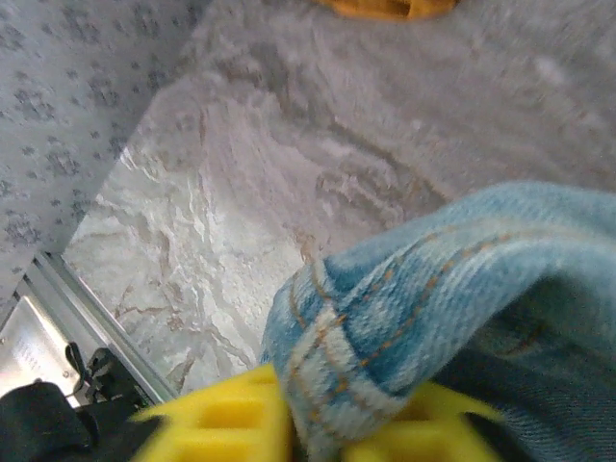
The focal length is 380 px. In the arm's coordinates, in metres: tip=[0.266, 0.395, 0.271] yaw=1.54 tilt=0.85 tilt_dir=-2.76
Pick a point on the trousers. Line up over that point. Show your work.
Trousers: pixel (484, 297)
Going straight down, the gripper lands at: (438, 359)
Offset right in the image ≈ 0.042 m
Offset up in the image ≈ 0.013 m
Image right, in the arm's axes = (cos(yaw), sin(yaw)) = (cos(1.54), sin(1.54)) = (0.031, 1.000)
Image up, in the arm's axes = (-sin(yaw), cos(yaw)) = (-1.000, 0.031)
Move = offset right × image right + offset up × image up = 0.042 × (0.031, 1.000) + 0.013 × (-1.000, 0.031) = (-0.012, 0.042) m
New position = tip + move = (0.266, 0.395) + (-0.012, 0.042) = (0.254, 0.437) m
Distance to move = √((-0.012)² + 0.042²) = 0.044 m
Lined up to begin with (within 0.02 m)? 0.044 ≥ 0.02, so no
